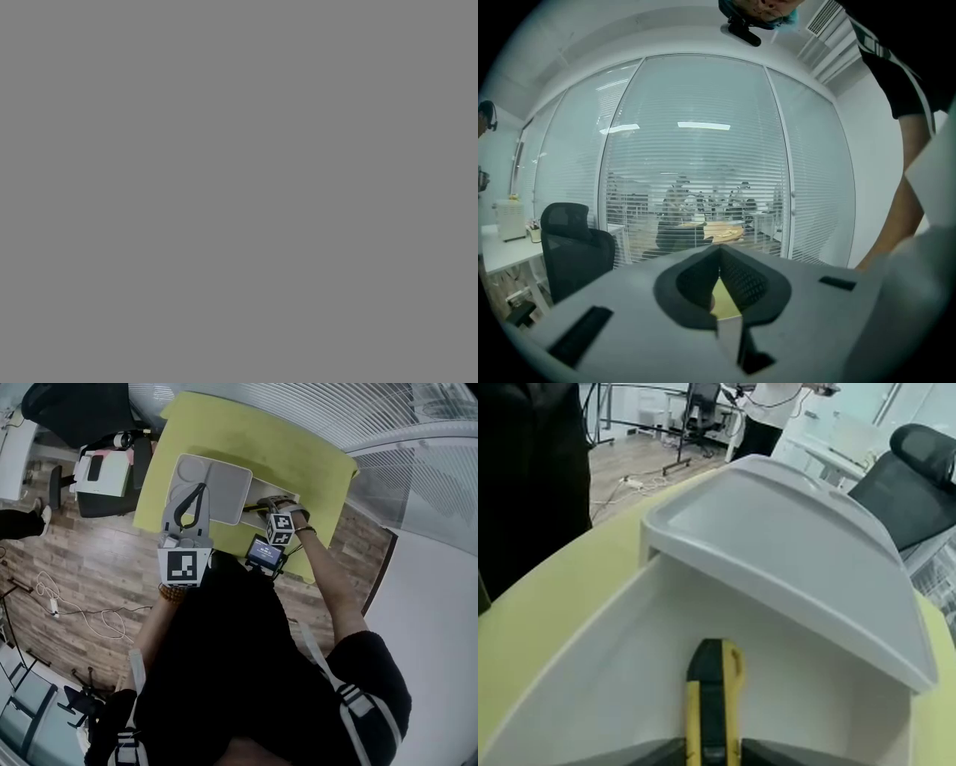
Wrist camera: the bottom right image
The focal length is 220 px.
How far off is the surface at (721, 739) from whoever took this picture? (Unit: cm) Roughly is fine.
9
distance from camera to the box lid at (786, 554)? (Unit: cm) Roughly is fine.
13
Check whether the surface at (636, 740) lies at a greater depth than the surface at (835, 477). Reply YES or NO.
NO.
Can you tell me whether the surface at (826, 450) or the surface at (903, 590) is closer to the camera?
surface at (903, 590)
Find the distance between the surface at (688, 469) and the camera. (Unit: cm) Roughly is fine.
233
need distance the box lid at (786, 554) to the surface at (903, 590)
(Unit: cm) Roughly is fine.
11
